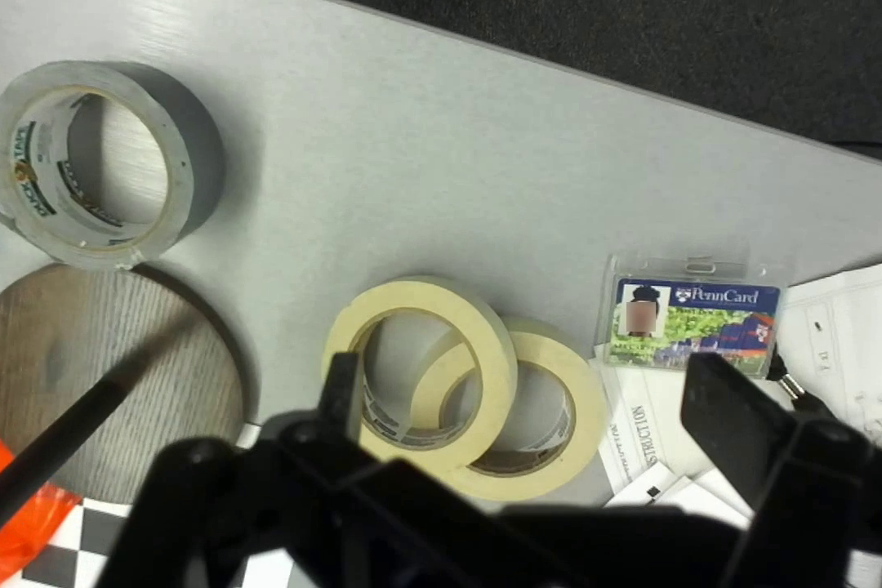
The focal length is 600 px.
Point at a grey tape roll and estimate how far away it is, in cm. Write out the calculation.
Location: (61, 221)
Edges: (105, 63), (105, 269)
Span in the image = 269 − 63 = 206 px
Actual span ≈ 10.2 cm
Distance from the camera = focal length × actual span / span in the image = 600 × 10.2 / 206 = 29.7 cm
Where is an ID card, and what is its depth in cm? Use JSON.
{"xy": [679, 319], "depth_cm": 34.7}
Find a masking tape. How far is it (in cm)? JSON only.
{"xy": [435, 447], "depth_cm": 34.7}
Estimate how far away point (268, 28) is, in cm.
31.8
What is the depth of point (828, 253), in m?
0.339
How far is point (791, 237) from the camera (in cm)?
33.6
